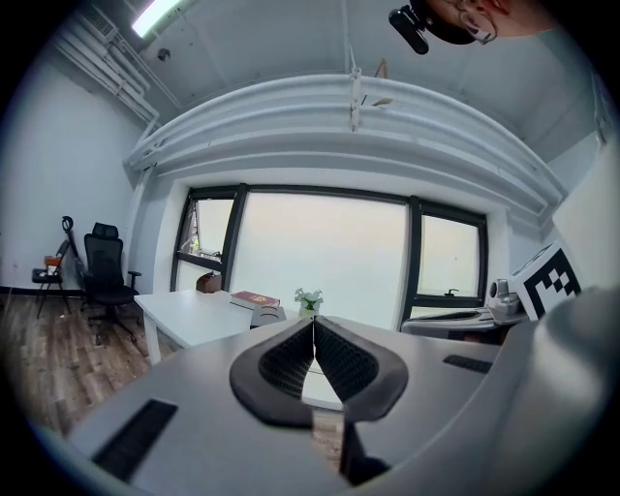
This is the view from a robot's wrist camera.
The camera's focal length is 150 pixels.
Question: Is the surface at (x=375, y=189) out past 3000 millimeters from the camera? (Y/N)
Answer: N

Question: What's the distance between the surface at (x=375, y=189) and the surface at (x=334, y=260)? Roughly is fine.
Answer: 717 millimeters

Question: Where along the depth axis is the surface at (x=334, y=260), counting from the camera? Roughly is fine.
Answer: 1237 millimeters

Question: How far is the surface at (x=295, y=284) from me, looking through this camera? Roughly is fine.
Answer: 1262 millimeters

Question: How distant is the surface at (x=382, y=152) from the surface at (x=356, y=226)? Roughly is fine.
Answer: 643 millimeters

Question: Relative to the surface at (x=382, y=152), how far back does the surface at (x=408, y=245) sit? Roughly is fine.
Answer: 154 millimeters

